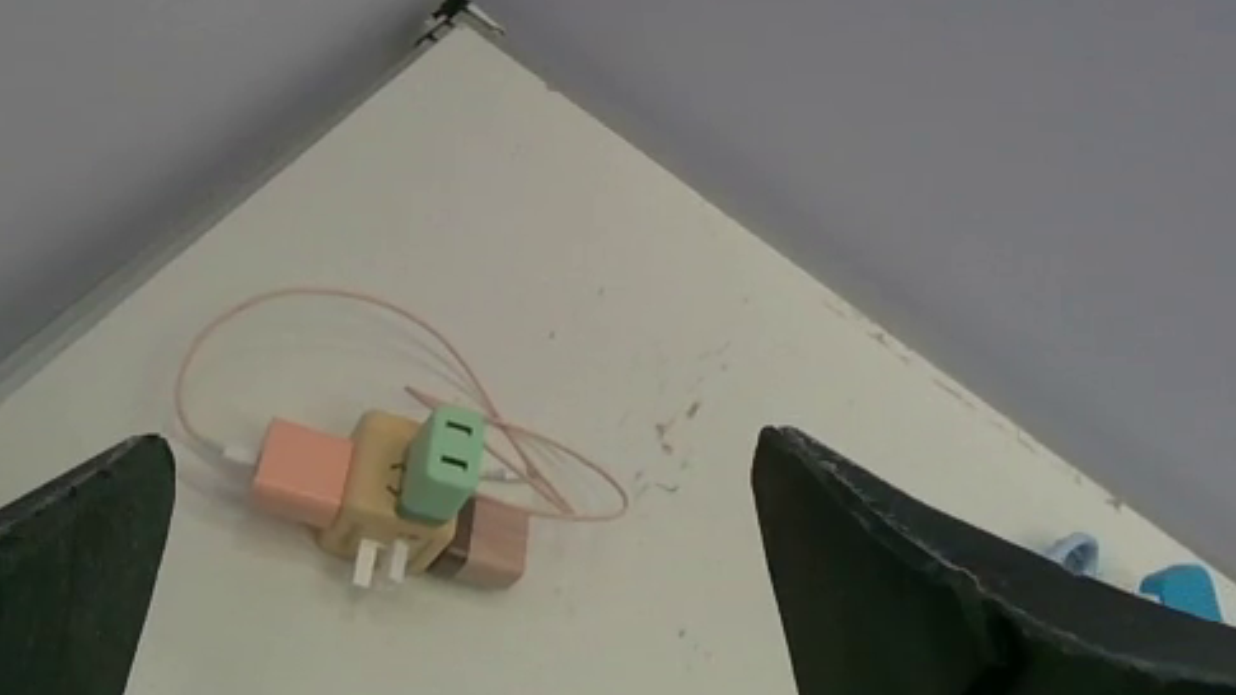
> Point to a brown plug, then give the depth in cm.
x=497, y=546, 50.4 cm
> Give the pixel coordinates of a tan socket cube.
x=380, y=479
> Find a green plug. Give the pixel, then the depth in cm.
x=446, y=456, 44.1 cm
